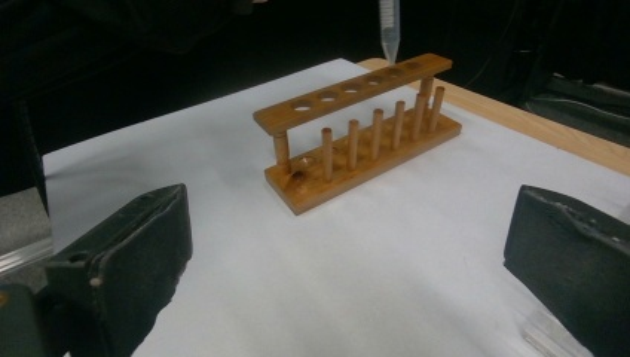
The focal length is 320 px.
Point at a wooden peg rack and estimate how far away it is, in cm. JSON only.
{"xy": [314, 176], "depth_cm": 33.5}
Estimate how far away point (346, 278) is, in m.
0.258
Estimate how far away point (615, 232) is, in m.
0.063
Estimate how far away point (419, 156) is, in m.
0.375
